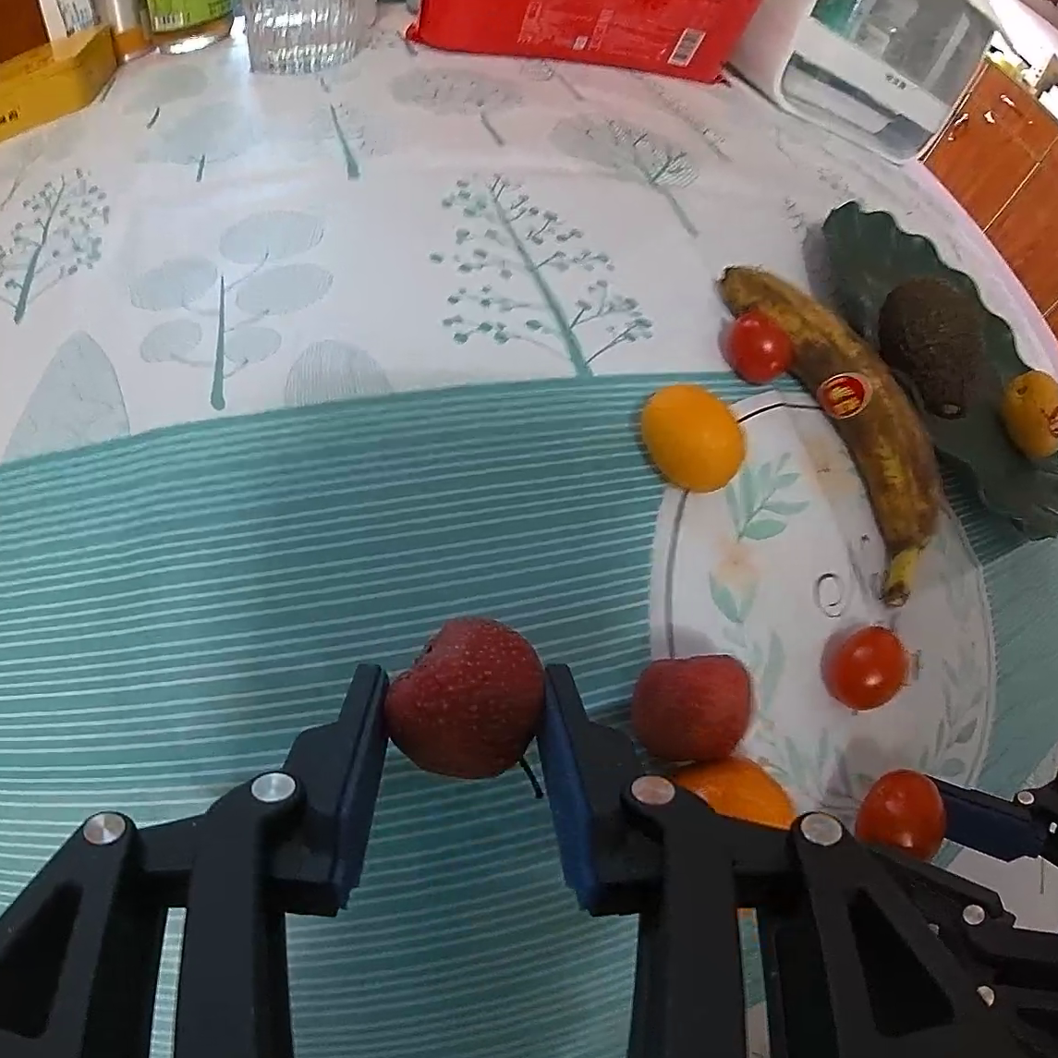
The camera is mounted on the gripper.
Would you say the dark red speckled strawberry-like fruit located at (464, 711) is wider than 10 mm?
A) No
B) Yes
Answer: B)
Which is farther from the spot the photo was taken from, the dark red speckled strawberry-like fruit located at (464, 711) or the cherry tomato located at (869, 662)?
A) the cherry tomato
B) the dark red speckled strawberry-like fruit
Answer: A)
